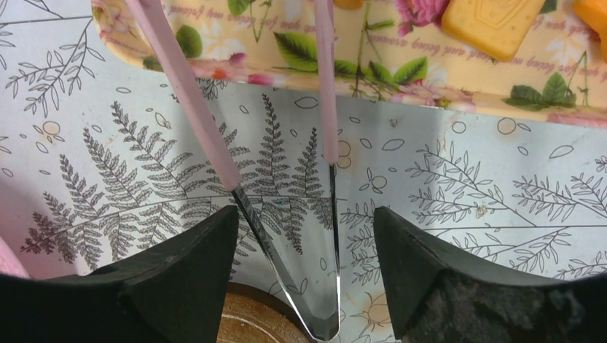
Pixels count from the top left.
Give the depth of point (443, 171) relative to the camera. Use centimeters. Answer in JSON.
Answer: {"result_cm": 14.9}
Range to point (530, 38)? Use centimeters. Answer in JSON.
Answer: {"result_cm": 13.8}
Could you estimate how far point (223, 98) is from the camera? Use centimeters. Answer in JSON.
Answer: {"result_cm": 14.8}
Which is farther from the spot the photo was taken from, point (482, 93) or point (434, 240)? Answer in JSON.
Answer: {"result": "point (482, 93)"}
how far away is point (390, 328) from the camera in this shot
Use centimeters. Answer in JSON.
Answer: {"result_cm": 15.8}
